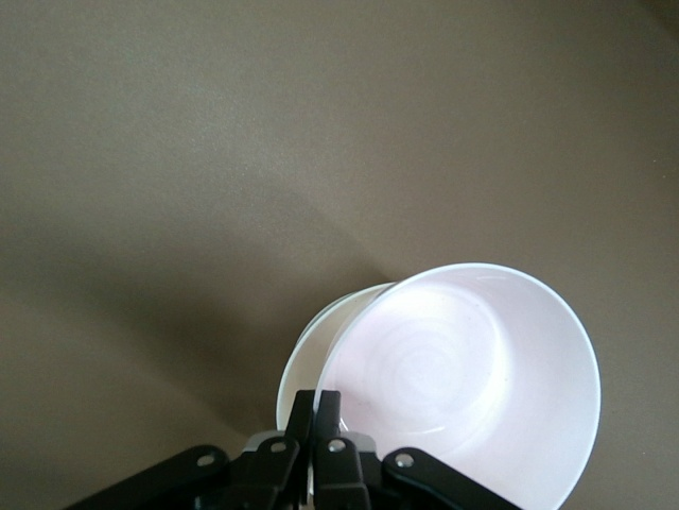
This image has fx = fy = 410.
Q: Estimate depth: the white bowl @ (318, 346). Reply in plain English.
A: Its depth is about 0.210 metres.
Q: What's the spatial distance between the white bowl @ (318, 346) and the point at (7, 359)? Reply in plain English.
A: The distance is about 0.150 metres.
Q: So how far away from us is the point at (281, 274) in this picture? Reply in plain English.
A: Approximately 0.224 metres.
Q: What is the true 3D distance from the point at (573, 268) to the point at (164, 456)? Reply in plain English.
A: approx 0.273 metres
